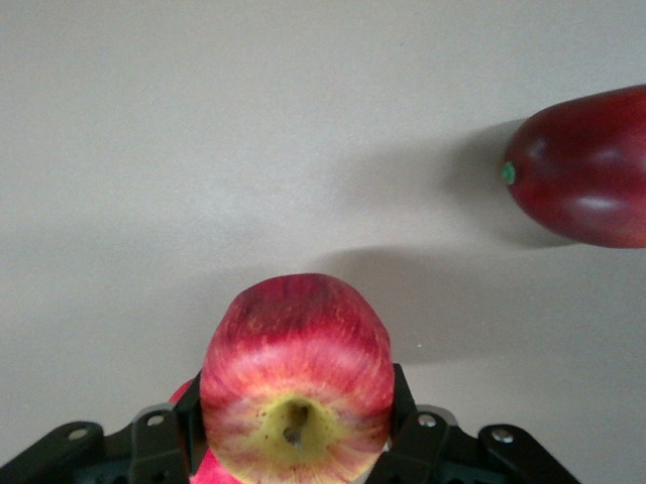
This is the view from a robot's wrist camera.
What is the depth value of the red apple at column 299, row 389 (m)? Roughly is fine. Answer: It's roughly 0.12 m from the lens.
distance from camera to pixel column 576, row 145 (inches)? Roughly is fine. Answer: 6 in.
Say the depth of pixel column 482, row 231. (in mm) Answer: Pixel column 482, row 231 sits about 201 mm away.
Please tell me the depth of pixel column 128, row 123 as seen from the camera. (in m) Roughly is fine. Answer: Looks like 0.23 m.
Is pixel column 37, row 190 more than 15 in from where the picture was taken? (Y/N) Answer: N
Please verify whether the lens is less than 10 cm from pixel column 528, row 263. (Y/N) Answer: N
